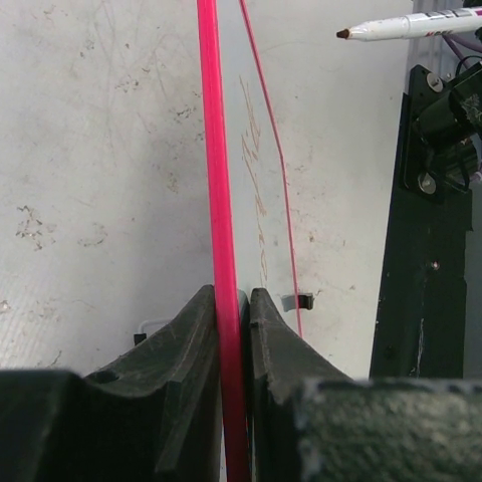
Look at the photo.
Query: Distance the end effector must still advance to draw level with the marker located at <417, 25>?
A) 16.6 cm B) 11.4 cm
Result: B)
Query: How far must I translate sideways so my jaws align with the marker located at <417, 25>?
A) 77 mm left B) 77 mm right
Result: B)
